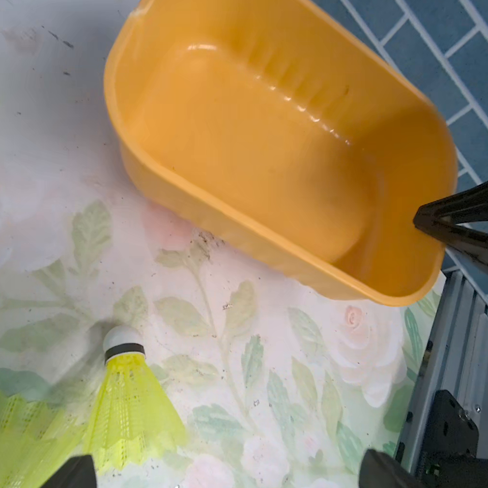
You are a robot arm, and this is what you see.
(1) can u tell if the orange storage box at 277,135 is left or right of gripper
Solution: Right
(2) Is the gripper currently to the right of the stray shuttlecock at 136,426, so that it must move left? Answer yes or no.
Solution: Yes
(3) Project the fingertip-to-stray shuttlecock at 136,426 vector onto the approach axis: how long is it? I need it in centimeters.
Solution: Approx. 7.7 cm
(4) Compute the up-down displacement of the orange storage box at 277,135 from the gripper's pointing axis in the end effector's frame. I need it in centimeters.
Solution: Up: 6.0 cm
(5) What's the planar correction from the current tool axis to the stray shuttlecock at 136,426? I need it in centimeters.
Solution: Left: 5.7 cm, down: 8.3 cm
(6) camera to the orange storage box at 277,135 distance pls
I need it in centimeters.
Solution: Approx. 27.8 cm
